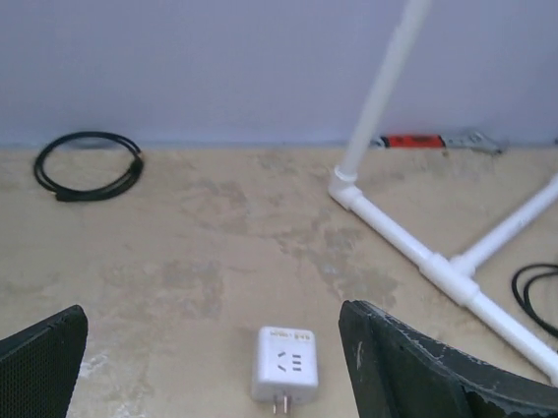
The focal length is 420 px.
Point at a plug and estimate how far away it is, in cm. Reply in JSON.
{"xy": [283, 386], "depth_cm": 38.6}
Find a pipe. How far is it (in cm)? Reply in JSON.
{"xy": [373, 115], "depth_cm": 50.4}
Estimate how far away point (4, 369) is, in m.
0.07
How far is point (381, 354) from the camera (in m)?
0.10
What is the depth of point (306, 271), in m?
0.53
